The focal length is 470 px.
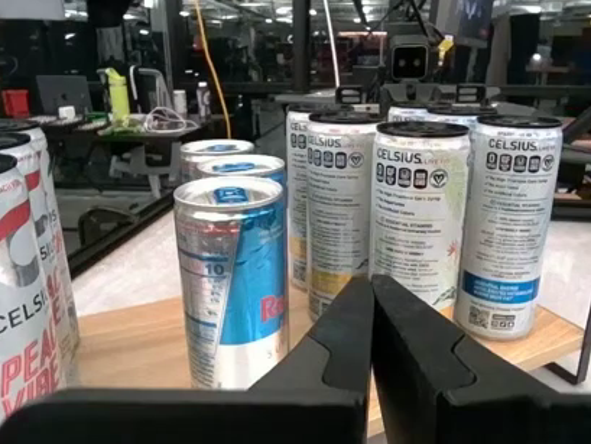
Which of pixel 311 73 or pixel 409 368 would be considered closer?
pixel 409 368

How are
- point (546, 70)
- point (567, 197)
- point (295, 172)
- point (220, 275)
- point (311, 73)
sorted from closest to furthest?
1. point (220, 275)
2. point (295, 172)
3. point (567, 197)
4. point (311, 73)
5. point (546, 70)

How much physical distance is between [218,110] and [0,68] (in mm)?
1292

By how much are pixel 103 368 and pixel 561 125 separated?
33.5cm

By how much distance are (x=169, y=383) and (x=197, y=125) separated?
2.177m

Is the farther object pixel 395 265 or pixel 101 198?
pixel 101 198

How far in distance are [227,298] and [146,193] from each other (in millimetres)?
3557

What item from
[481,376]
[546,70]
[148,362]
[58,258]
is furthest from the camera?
[546,70]

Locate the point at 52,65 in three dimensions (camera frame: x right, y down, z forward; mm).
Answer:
(-1724, -1112, 3391)

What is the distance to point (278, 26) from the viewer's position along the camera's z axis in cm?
364.8

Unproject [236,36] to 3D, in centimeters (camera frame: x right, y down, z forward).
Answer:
(-46.4, -146.1, 369.3)

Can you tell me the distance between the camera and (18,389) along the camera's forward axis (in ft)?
0.638

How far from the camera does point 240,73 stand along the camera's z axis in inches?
148.33

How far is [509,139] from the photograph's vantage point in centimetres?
28.7

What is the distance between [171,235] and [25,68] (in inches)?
127.59

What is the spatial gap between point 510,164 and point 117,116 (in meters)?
2.543

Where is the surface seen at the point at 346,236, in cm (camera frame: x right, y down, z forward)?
(3.6, 1.0, 32.8)

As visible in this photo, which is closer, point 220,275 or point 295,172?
point 220,275

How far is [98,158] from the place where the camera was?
12.246 ft

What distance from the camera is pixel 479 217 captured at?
317mm

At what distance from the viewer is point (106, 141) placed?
223.7 cm

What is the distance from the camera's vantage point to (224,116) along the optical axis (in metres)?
2.652

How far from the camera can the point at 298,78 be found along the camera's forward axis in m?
1.232
